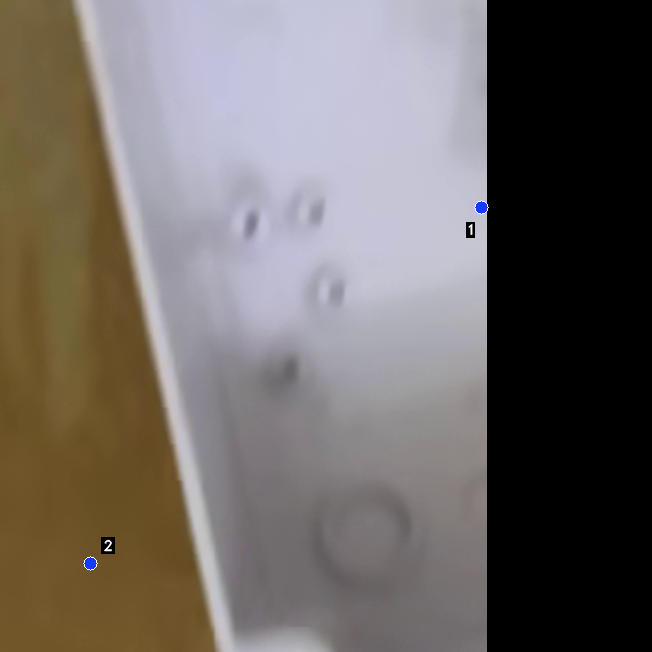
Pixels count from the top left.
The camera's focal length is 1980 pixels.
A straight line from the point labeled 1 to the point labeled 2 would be 65 mm long.
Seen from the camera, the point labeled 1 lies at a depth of 241 mm.
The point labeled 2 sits 242 mm from the camera.
